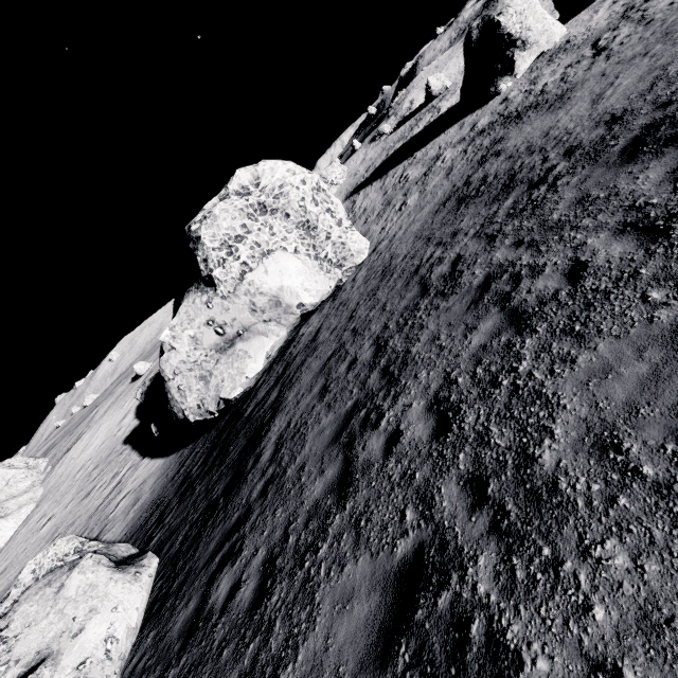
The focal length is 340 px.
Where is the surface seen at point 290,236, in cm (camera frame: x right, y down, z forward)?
(-222, -470, 1559)

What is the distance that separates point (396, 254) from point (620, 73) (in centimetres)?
880

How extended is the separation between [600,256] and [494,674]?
18.2 ft

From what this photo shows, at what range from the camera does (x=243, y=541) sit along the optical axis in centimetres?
730

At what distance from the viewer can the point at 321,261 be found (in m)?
16.7

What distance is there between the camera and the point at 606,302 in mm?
4605

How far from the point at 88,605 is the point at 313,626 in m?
6.70

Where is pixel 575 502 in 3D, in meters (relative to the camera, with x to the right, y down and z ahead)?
(2.21, 1.53, 3.17)

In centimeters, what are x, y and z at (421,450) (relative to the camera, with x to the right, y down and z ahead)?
(126, 172, 520)

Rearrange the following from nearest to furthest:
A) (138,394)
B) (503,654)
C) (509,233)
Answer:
(503,654)
(509,233)
(138,394)

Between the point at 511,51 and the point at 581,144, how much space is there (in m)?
18.1

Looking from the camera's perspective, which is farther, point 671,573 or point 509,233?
point 509,233

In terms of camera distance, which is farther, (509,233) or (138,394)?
(138,394)

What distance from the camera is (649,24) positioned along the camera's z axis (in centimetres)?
1212

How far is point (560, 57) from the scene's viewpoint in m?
18.0

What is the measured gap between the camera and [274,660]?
4.41 metres

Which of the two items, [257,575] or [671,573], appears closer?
[671,573]

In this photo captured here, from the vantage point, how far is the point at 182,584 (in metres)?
8.09

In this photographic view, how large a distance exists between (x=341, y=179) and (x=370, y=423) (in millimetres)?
38372

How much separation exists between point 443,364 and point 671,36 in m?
12.5

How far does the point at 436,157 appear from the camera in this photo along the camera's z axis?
72.0ft

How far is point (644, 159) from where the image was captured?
6.35 m

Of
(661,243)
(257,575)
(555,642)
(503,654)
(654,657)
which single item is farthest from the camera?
(257,575)
